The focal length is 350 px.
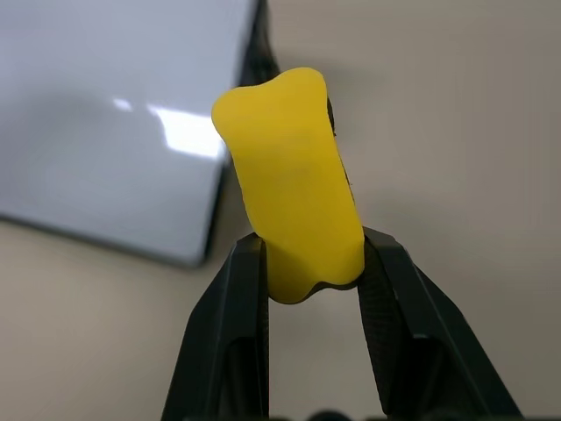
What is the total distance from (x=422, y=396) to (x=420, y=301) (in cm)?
1.8

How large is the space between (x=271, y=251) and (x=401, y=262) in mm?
32

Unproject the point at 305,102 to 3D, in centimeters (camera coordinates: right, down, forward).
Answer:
(0.8, -3.1, 9.8)

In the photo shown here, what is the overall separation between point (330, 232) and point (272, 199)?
1.8 cm

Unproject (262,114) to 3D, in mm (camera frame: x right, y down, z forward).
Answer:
(-4, -27, 98)

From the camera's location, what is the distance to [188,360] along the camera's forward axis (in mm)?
60

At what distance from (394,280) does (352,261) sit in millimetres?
17

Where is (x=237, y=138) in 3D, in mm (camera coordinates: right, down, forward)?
(-11, -20, 97)

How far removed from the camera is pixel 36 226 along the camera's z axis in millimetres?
212

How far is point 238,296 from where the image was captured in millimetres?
68

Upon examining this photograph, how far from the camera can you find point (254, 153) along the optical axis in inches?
3.77

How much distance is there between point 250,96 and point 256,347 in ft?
0.226

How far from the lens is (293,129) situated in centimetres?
9.6

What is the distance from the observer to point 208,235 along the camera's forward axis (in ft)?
0.663

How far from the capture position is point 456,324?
0.064 metres

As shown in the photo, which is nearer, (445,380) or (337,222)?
(445,380)

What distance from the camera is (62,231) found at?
0.209 m

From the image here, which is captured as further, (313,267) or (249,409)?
(313,267)

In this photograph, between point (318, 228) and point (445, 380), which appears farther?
point (318, 228)

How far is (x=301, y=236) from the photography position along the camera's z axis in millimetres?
89
